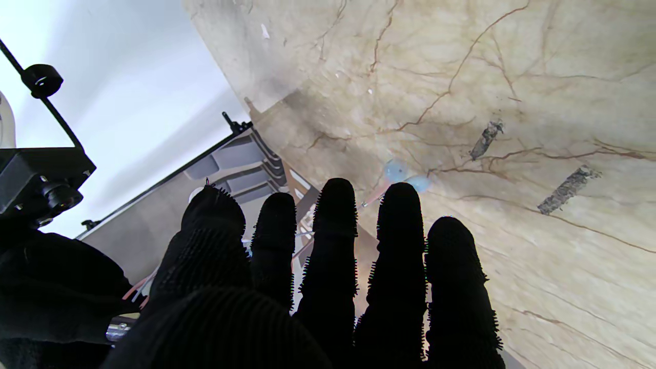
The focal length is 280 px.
<question>Figure out the depth difference between the surface at column 467, row 225 and the closer surface at column 461, row 130</question>
<answer>Around 6.9 cm.</answer>
<question>Is it the surface at column 540, row 127 or the surface at column 100, row 48 that's farther from the camera?</question>
<answer>The surface at column 100, row 48.</answer>
<question>How far into the scene is the surface at column 75, row 91, counting from the camera?</question>
<answer>Around 116.9 cm.</answer>
